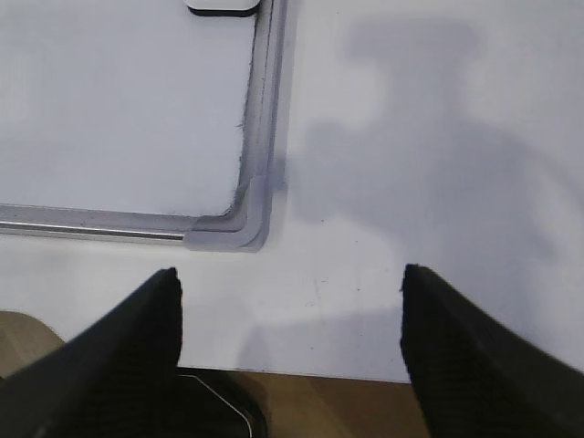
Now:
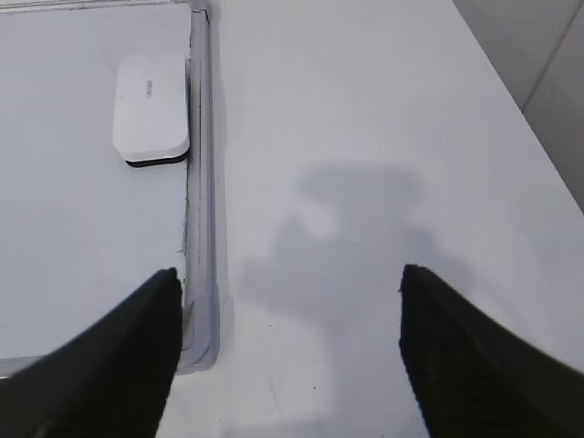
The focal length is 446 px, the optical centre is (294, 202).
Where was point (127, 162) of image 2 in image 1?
[189, 9]
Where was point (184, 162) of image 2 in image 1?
[253, 18]
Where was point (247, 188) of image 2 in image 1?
[319, 62]
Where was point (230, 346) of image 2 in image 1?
[279, 233]
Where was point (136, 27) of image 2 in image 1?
out of view
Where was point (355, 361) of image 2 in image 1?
[404, 272]
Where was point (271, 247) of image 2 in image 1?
[336, 137]
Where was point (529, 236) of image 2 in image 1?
out of view
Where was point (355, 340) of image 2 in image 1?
[408, 252]
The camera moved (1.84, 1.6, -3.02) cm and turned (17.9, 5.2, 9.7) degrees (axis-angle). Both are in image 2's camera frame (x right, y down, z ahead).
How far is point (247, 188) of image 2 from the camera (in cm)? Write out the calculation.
Match in image 1: (319, 62)
Lens distortion: small
With the camera's turn undone = (319, 62) rotated by (-17.9, -5.2, -9.7) degrees = (267, 206)
Disparity in x = 267 - 247 = 20 px
Pixels from centre = 267 - 294 = -27 px
Depth = (focal length * move right - pixels from centre * move ahead) / disparity = (446 * 1.84 - (-27) * (-3.02)) / 20 = (820.64 - 81.54) / 20 = 739.1 / 20 = 37.0 cm
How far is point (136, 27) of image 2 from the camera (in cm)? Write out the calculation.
Match in image 1: out of view, so can't triangulate
Depth ≈ 51.1 cm
